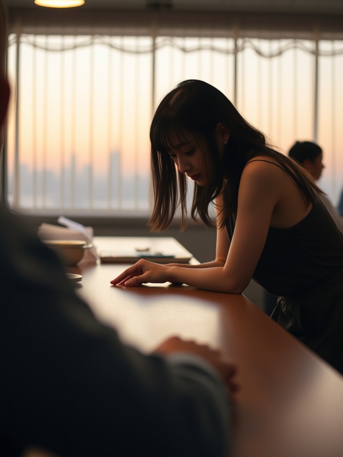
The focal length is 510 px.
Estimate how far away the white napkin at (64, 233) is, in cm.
210.2
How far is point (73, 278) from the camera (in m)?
1.508
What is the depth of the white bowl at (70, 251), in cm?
181.6
